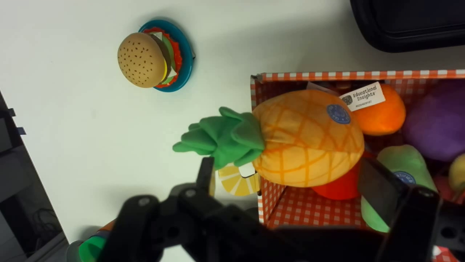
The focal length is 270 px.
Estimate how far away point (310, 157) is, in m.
0.191
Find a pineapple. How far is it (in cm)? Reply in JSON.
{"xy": [298, 137], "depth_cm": 19.2}
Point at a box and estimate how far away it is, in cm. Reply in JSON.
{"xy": [291, 206], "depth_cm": 34.0}
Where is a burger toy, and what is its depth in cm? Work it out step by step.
Position in the image: (155, 56)
Edges: (128, 80), (187, 39)
Size in the image = sqrt((187 - 128)**2 + (80 - 39)**2) = 72 px
Physical size ~ 9.2 cm
Depth = focal length * physical size / size in the image = 270 * 9.2 / 72 = 34.5 cm
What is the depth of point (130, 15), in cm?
37.4
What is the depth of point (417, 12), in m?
0.256
